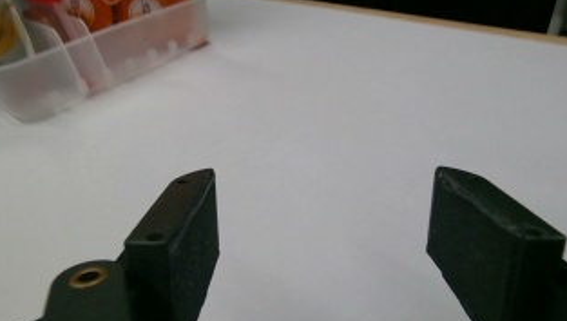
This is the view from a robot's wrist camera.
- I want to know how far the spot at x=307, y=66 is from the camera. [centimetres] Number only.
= 37.0
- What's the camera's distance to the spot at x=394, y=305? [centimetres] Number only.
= 16.3
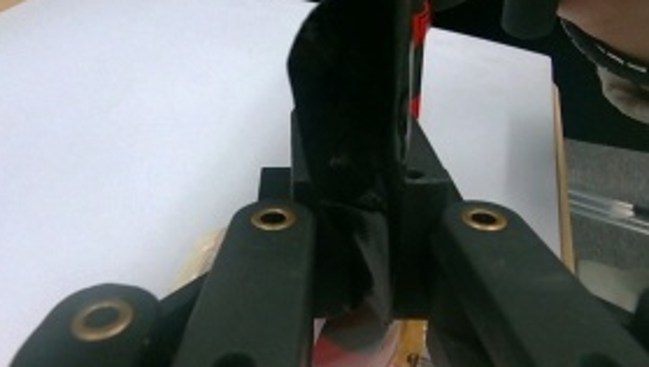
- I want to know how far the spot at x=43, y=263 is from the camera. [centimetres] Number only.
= 26.3
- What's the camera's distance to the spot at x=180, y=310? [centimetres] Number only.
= 6.7
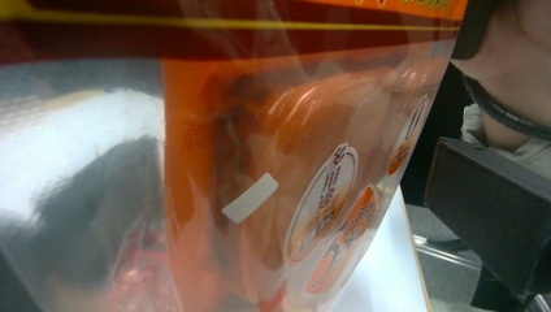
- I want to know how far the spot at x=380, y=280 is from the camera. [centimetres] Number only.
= 24.9
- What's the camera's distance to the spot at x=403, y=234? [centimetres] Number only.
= 30.7
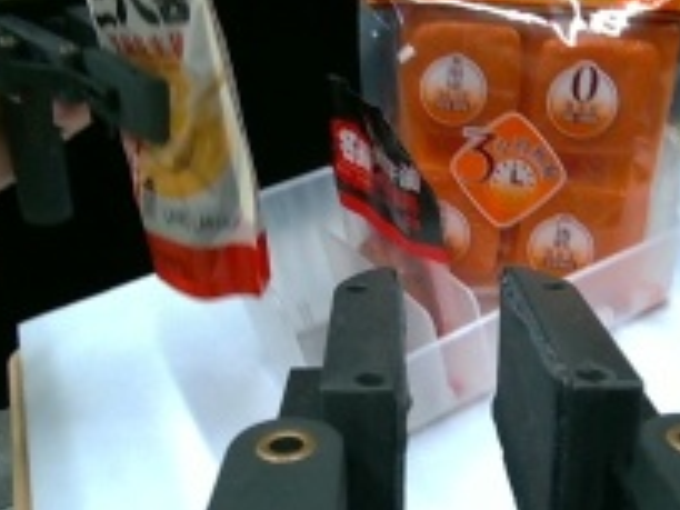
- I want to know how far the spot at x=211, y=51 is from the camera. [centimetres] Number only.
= 22.5
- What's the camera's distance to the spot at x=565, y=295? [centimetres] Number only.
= 9.7
